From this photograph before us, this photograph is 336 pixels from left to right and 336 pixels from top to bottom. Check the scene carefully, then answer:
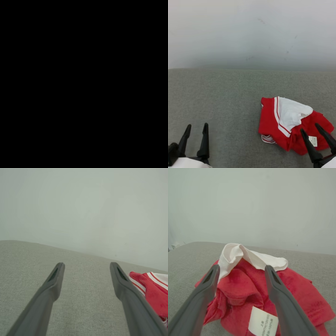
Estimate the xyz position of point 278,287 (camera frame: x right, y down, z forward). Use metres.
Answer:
(0.017, 0.024, 0.080)

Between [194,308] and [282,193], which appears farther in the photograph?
[282,193]

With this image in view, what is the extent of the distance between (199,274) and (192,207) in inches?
27.67

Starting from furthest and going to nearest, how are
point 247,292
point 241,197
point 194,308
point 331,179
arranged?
point 241,197, point 331,179, point 247,292, point 194,308

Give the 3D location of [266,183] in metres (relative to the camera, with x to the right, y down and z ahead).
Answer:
(0.067, -0.324, 0.540)

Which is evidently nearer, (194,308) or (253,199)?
(194,308)

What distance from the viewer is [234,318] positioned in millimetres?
134

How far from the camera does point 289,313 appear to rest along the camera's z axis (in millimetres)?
64

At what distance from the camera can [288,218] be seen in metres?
0.578

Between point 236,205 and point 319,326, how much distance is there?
25.58 inches

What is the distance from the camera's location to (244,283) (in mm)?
136

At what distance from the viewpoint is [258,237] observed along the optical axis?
70.2 cm

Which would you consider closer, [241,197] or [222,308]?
[222,308]

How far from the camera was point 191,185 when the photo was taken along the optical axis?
0.706 m

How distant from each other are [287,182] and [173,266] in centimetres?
56.0

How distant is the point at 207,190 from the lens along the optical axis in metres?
0.680

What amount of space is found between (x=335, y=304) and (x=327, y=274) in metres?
0.082

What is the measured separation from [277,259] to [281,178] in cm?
48.0

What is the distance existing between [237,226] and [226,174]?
0.946ft

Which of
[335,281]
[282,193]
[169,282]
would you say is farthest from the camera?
[282,193]

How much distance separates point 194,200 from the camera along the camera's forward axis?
2.487 feet

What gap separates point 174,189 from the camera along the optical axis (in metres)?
0.779

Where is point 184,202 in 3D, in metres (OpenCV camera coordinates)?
(-0.508, -0.369, 0.806)
